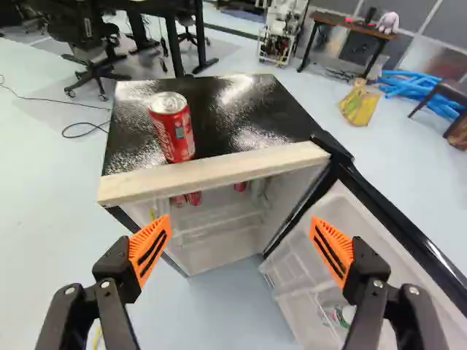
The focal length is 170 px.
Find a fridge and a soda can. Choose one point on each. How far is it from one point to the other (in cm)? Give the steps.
Fridge: at (240, 117), depth ≈ 41.5 cm
Soda can: at (171, 131), depth ≈ 26.0 cm
Gap in the image plane ≈ 13.0 cm
Depth gap = 41.5 - 26.0 = 15.5 cm
Straight-line distance = √(gap in the image plane² + depth gap²) = √(13.0² + 15.5²) = 20.2 cm
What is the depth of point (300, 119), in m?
0.432
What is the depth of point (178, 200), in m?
0.655
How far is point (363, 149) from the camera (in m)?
1.674
